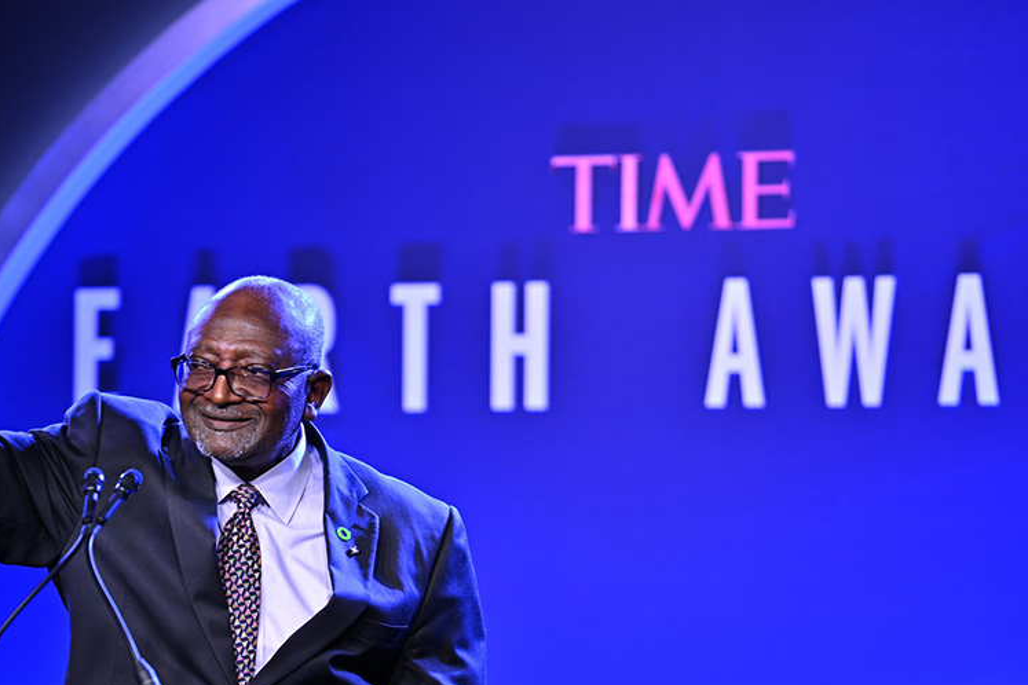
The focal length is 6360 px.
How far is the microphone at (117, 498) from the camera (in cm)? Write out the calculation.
Edge pixels: (138, 470), (96, 523)
True size parallel to the image plane ≈ 7.0 cm
Apparent size = √((138 - 96)² + (523 - 470)²) = 68 px
Distance = focal length × true size / apparent size = 6360 × 7.0 / 68 = 654.7 cm
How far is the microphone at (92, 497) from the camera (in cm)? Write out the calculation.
Edge pixels: (97, 468), (82, 525)
True size parallel to the image plane ≈ 6.1 cm
Apparent size = √((97 - 82)² + (525 - 468)²) = 59 px
Distance = focal length × true size / apparent size = 6360 × 6.1 / 59 = 657.6 cm
